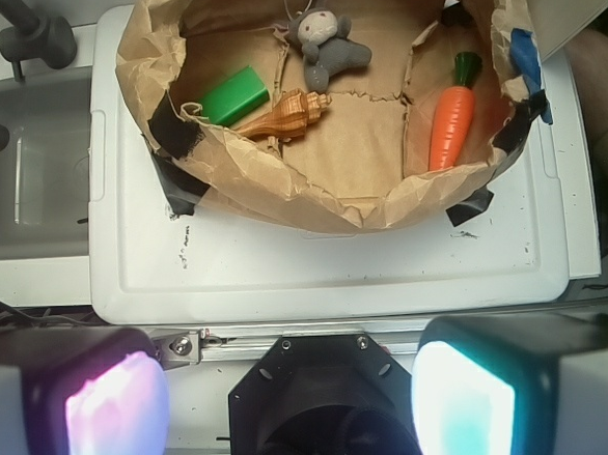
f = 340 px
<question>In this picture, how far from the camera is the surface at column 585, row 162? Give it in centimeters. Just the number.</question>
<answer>30.3</answer>
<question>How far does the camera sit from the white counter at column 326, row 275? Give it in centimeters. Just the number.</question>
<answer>28.2</answer>
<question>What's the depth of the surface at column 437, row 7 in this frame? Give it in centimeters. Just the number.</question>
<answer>29.9</answer>
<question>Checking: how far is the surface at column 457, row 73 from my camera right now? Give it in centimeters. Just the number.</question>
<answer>28.7</answer>
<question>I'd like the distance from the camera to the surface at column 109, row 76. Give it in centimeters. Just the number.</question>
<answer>29.1</answer>
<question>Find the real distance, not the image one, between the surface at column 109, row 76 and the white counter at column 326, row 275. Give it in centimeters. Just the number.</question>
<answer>26.3</answer>
